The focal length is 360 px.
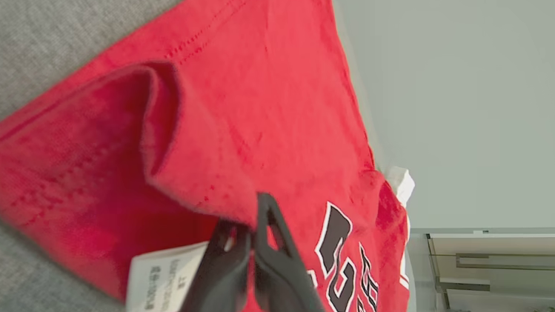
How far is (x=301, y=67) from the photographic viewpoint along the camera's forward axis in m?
0.218

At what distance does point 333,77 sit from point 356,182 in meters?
0.085

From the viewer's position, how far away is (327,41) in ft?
0.834

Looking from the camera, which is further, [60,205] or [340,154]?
[340,154]

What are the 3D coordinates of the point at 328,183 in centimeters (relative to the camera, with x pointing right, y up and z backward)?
(3.3, -1.8, -24.1)

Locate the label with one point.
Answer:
[161, 279]

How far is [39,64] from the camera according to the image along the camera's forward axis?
87 millimetres

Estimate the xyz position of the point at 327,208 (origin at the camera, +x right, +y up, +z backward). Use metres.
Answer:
(0.032, -0.034, -0.236)

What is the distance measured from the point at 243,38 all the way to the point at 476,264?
438.9 centimetres

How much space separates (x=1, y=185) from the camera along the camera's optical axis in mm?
79

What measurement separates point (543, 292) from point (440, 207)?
3768 mm

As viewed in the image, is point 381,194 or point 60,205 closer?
point 60,205

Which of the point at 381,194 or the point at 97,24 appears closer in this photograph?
the point at 97,24

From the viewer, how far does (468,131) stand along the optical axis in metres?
0.737

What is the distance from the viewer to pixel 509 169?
2.535 ft

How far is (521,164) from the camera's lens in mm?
758

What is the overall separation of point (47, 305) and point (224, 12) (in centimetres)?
12.7

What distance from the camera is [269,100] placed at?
18.5cm
